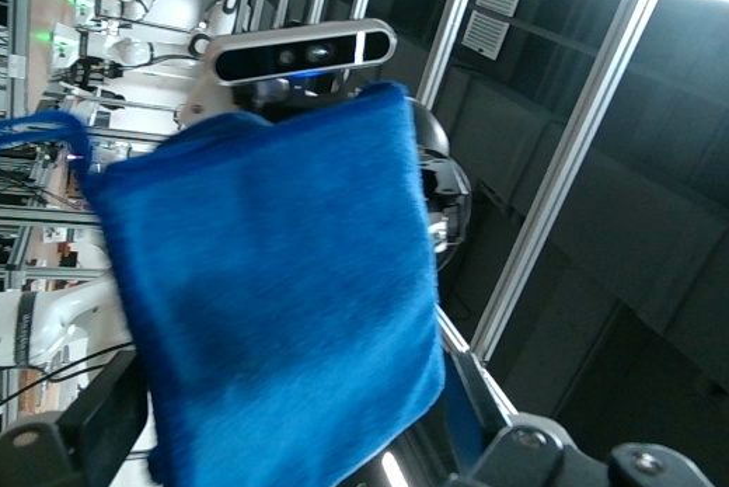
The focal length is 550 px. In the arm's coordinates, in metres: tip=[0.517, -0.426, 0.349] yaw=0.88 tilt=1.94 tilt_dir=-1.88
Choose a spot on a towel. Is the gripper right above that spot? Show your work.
Towel: at (268, 244)
Where the gripper would land: left of the image
Gap right in the image ≈ 0.035 m
Gap up in the image ≈ -0.037 m
Image right, in the arm's axes = (cos(yaw), sin(yaw)) = (cos(0.88), sin(0.88)) = (0.637, 0.771)
Image up, in the arm's axes = (-sin(yaw), cos(yaw)) = (-0.771, 0.637)
Move = gap right × image right + gap up × image up = 0.035 × (0.637, 0.771) + (-0.037) × (-0.771, 0.637) = (0.051, 0.003) m
New position = tip + move = (0.517, -0.426) + (0.051, 0.003) = (0.568, -0.423) m
Length of the move = √(0.051² + 0.003²) = 0.051 m
Lined up (within 0.02 m)? 0.051 ≥ 0.02, so no
